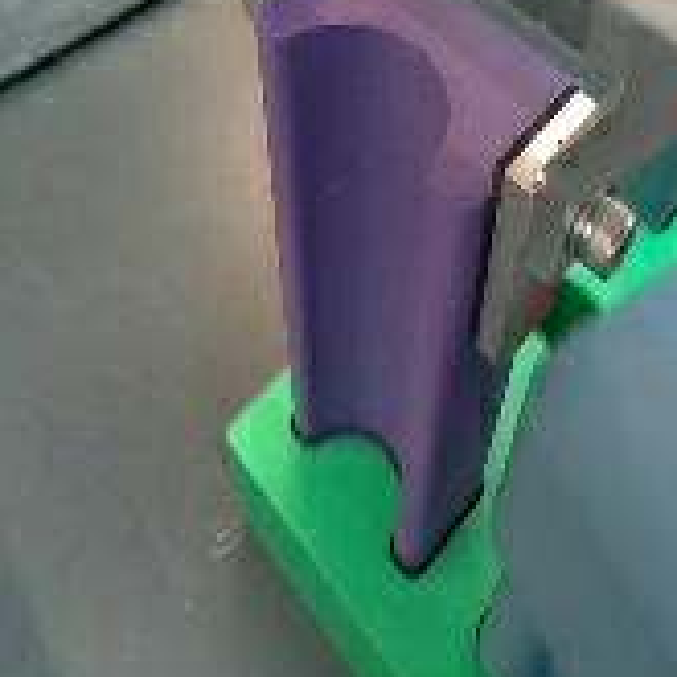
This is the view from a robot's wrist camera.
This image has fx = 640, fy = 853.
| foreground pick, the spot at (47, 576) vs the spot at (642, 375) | the spot at (642, 375) |
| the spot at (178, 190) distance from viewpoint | 35.1 cm |
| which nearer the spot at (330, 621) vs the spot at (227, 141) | the spot at (330, 621) |
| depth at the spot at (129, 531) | 26.2 cm |
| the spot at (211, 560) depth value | 25.6 cm |
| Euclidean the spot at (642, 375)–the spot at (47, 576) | 23.0 cm |
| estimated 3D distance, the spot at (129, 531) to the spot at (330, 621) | 9.3 cm |
